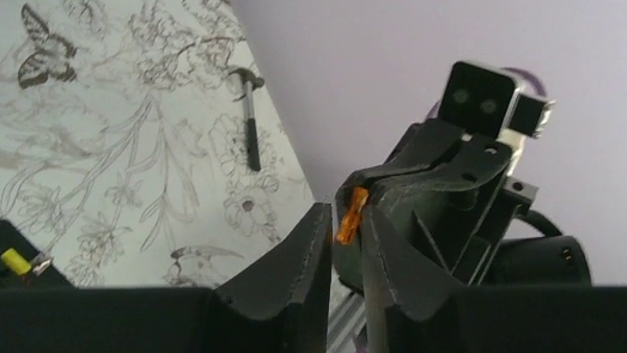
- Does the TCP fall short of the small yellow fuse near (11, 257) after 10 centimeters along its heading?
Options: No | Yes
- No
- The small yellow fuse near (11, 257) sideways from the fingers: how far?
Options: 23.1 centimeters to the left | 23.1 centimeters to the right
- 23.1 centimeters to the left
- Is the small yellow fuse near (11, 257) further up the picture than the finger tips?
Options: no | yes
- no
